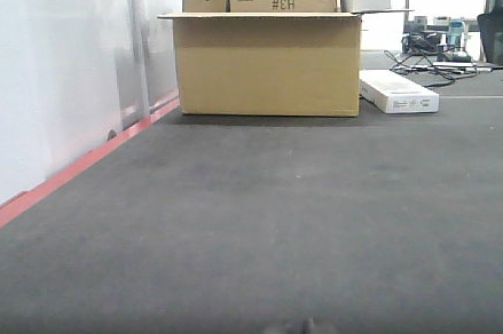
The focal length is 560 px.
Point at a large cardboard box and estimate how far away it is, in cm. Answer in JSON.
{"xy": [242, 63], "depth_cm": 137.5}
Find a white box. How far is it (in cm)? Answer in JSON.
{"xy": [390, 92], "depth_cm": 149.7}
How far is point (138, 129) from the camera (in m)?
1.290
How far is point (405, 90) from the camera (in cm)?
151.2
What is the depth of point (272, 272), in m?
0.588
